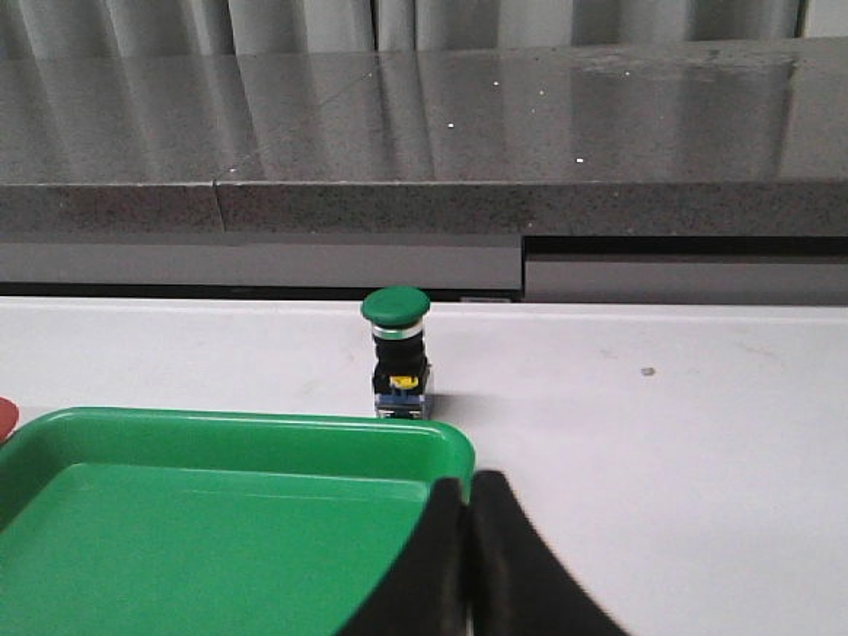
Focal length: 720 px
[INFO] the green button offset left or right: left by 4.2 cm
